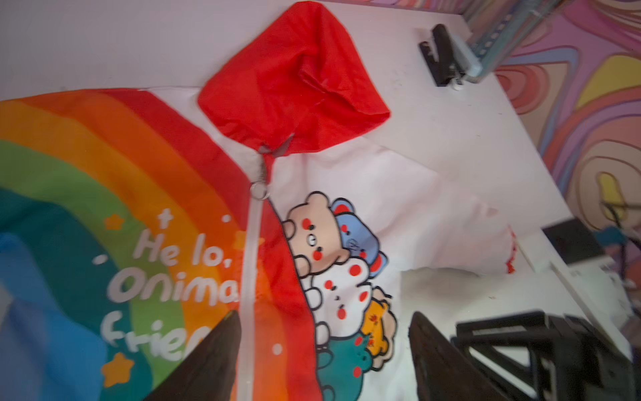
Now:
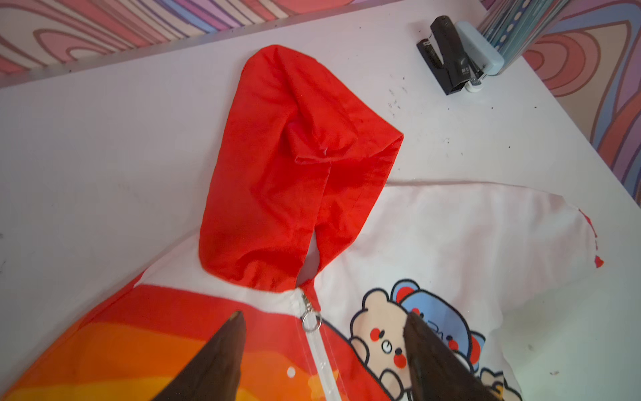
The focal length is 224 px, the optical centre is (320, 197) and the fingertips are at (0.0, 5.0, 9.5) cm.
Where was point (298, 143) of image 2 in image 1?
[307, 66]
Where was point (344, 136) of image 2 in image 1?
[344, 82]
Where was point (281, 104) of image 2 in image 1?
[306, 40]
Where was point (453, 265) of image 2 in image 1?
[389, 213]
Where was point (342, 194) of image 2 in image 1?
[325, 119]
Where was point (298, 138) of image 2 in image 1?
[309, 65]
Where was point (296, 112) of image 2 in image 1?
[316, 52]
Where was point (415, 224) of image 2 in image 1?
[371, 170]
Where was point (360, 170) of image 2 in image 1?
[346, 116]
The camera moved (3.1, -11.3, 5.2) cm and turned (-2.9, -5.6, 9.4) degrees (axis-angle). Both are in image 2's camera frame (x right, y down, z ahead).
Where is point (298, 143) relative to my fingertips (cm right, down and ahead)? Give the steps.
Same point in image 1: (307, 66)
Lens distortion: small, but non-square pixels can throw off triangulation
Depth ≈ 25.2 cm
Right of the camera ≈ -2.5 cm
Down from the camera ≈ -5.7 cm
From the fingertips = (right, down, depth) − fingertips = (-2.5, -5.7, 25.2) − (0.0, 5.0, 9.5) = (-2.5, -10.7, 15.7) cm
Between the fingers? no
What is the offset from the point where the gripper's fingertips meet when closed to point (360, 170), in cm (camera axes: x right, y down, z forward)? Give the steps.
Same point in image 1: (346, 116)
Lens distortion: small
Corrected for the turn = (346, 116) rotated by (2.9, 5.6, -9.4) degrees = (354, 97)
Parallax in y = 97 − 170 = -73 px
Pixels from centre = 97 − 197 = -100 px
Depth = (focal length × move down − pixels from centre × move ahead) / parallax = (224 × (-11.3) − (-100) × 5.2) / (-73) = (-2531.2 − (-520)) / (-73) = -2011.2 / (-73) = 27.6 cm
Right of the camera ≈ 4.9 cm
Down from the camera ≈ -3.1 cm
From the fingertips = (right, down, depth) − fingertips = (4.9, -3.1, 27.6) − (0.0, 5.0, 9.5) = (4.9, -8.1, 18.1) cm
Between the fingers? no
